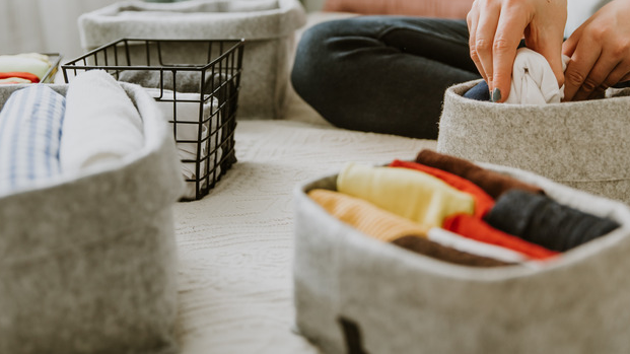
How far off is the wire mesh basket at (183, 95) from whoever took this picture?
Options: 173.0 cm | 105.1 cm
105.1 cm
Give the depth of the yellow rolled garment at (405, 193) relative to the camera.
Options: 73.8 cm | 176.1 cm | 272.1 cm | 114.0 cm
73.8 cm
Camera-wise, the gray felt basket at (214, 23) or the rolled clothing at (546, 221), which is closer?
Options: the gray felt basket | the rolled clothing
the rolled clothing
